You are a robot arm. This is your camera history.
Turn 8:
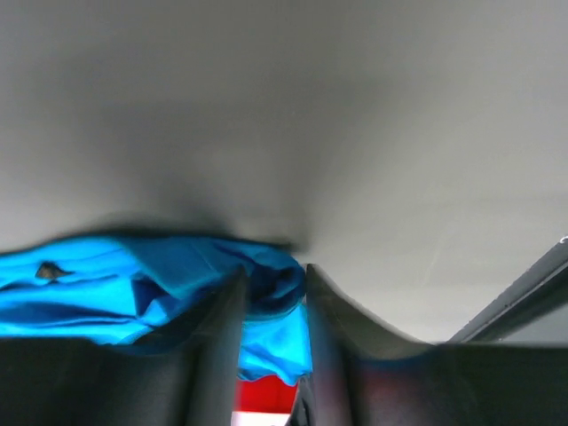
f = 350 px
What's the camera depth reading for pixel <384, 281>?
7 inches
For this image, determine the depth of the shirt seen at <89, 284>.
7 inches
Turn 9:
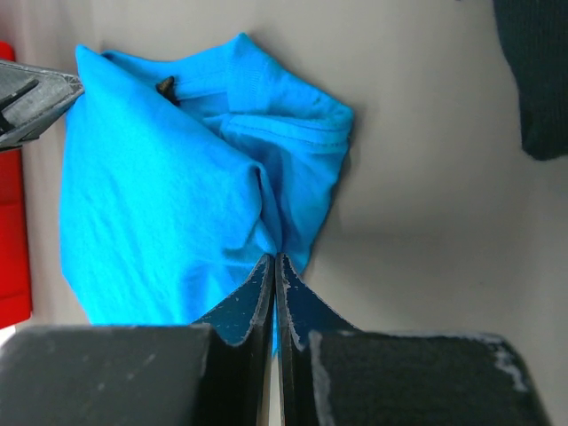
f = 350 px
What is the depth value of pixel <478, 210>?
4 inches
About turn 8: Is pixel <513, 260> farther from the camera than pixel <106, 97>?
Yes
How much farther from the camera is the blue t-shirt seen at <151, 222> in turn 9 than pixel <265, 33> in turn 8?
6 inches
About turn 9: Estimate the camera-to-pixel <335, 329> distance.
3 inches
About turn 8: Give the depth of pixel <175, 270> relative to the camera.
6 inches
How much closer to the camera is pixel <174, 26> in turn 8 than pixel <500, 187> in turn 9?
2 inches
